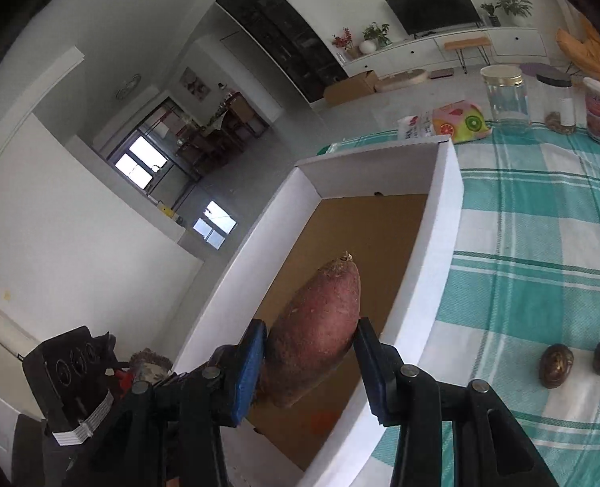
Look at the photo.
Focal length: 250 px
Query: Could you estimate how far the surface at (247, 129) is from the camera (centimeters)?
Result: Approx. 395.0cm.
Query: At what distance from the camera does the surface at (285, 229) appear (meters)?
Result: Approx. 0.471m.
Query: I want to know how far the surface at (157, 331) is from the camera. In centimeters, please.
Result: Approx. 182.0cm.
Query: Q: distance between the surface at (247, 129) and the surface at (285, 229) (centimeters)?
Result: Approx. 410.6cm.
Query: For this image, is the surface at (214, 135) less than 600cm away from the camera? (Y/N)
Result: Y.
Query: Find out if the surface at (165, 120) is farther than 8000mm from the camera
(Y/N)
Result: N.
